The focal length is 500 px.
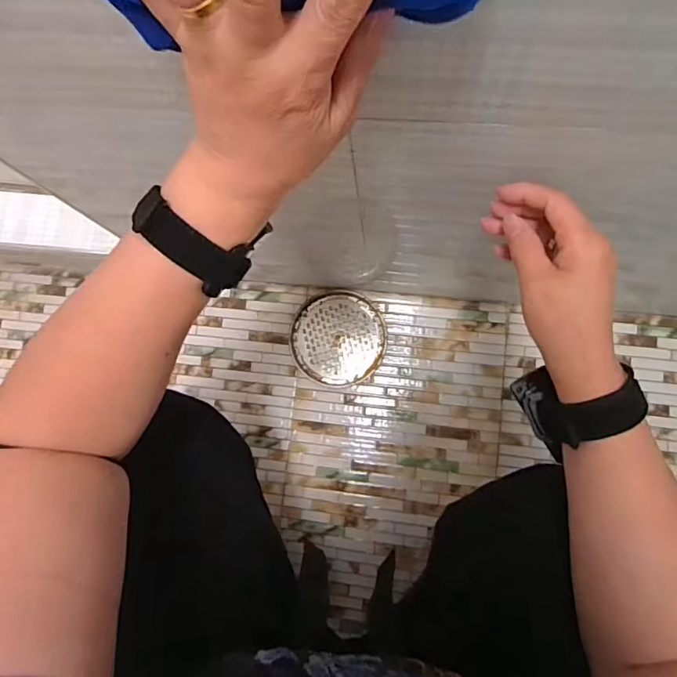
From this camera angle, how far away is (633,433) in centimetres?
30.6

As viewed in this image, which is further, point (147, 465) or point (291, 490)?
point (291, 490)

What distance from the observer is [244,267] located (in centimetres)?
29.2

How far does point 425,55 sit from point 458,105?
4.7cm

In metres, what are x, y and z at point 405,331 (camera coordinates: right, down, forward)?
(0.100, -0.011, 0.744)

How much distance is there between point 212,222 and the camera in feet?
0.850

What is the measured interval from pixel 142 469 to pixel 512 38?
14.95 inches

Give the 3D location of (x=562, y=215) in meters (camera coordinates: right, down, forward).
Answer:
(0.139, -0.076, 0.309)

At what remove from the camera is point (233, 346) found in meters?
0.767

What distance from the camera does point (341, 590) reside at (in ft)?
2.324

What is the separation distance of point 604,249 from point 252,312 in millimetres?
555

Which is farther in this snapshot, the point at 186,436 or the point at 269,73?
the point at 186,436

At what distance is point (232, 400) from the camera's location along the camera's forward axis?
76.2cm

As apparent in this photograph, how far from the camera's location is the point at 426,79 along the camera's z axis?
0.865ft

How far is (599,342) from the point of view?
0.301 m

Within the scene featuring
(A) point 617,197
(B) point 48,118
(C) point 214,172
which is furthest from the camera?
(A) point 617,197

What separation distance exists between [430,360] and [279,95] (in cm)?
57.1

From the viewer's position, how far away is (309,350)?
751 millimetres

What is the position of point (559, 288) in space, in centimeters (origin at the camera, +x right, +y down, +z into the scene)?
(13.5, -3.0, 30.5)

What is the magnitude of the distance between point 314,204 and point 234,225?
1.632 feet

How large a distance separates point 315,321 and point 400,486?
272 mm

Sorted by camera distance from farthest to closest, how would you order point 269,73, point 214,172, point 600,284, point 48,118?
point 48,118 > point 600,284 > point 214,172 > point 269,73

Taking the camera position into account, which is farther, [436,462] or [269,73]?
[436,462]
